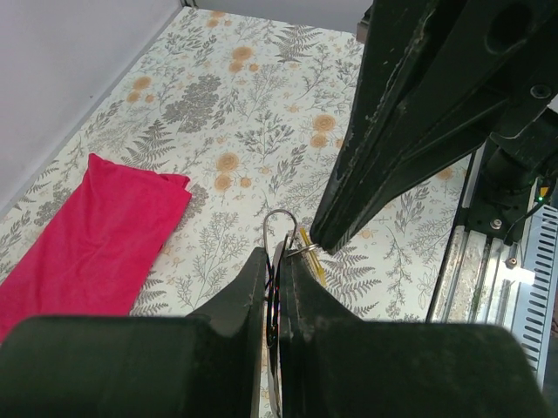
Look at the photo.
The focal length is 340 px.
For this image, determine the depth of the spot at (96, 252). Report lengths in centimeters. ~52.0 cm.
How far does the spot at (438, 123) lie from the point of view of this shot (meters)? ~0.091 m.
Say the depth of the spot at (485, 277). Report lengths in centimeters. ~44.2 cm.
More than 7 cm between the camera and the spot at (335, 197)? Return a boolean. True
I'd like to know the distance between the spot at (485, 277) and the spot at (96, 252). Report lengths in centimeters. ~56.0 cm.
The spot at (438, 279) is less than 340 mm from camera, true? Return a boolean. False
